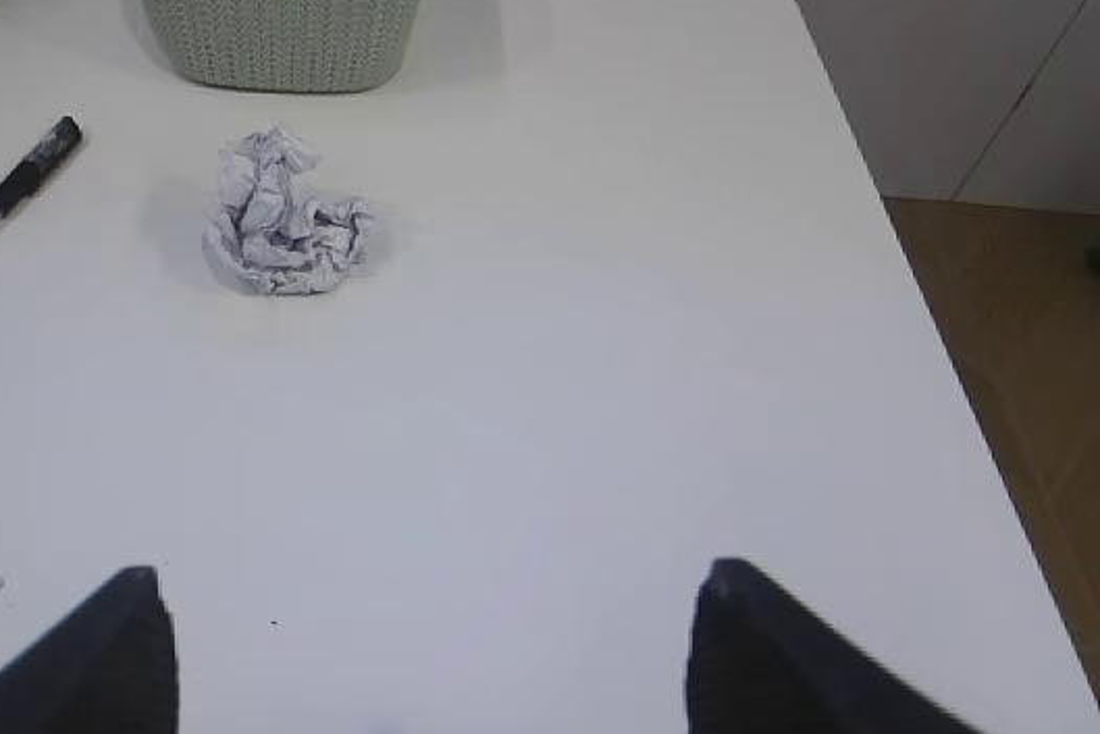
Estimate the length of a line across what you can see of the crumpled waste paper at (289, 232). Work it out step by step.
Real size ≈ 7.0 cm
Edges: (221, 167), (340, 282)
Size in the image = sqrt((340 - 221)^2 + (282 - 167)^2) = 165 px
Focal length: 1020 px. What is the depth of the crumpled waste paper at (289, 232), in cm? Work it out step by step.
Depth = focal length * real size / size in the image = 1020 * 7.0 / 165 = 43.3 cm
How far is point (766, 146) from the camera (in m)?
0.55
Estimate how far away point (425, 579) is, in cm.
36.6
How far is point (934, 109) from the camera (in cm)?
151.9
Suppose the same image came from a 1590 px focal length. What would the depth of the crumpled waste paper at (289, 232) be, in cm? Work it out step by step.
Depth = focal length * real size / size in the image = 1590 * 7.0 / 165 = 67.5 cm
